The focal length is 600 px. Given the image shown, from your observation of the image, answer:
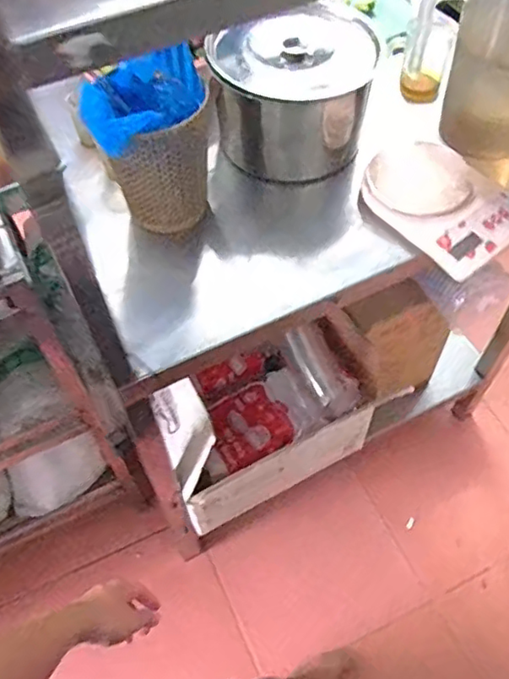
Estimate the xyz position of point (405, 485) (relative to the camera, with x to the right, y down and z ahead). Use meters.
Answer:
(0.364, 0.351, 1.432)

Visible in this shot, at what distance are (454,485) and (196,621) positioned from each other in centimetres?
68.5

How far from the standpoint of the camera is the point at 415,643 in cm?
123.2

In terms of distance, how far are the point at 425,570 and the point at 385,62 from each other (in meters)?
1.02

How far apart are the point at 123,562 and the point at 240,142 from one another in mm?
945

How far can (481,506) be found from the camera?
4.644 feet

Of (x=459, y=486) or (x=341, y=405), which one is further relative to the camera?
(x=459, y=486)

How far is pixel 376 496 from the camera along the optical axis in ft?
4.61

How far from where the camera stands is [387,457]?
1470mm

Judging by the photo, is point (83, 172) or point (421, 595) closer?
point (83, 172)

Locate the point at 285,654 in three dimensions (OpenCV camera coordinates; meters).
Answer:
(0.066, 0.667, 1.250)

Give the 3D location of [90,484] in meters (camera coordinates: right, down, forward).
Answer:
(-0.343, 0.304, 1.244)

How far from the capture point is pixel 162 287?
85.3 centimetres

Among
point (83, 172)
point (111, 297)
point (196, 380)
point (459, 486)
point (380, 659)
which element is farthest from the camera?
point (459, 486)

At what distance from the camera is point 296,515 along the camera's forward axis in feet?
4.59

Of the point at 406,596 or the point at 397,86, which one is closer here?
the point at 397,86

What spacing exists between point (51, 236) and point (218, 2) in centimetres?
55.7

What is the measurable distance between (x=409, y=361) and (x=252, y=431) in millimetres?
375

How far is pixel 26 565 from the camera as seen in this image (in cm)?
125.5

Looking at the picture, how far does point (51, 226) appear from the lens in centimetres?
87.9

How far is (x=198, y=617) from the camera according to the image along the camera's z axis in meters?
1.30

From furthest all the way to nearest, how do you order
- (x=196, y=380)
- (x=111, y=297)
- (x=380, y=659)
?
1. (x=380, y=659)
2. (x=196, y=380)
3. (x=111, y=297)

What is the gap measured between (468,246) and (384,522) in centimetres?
80.6
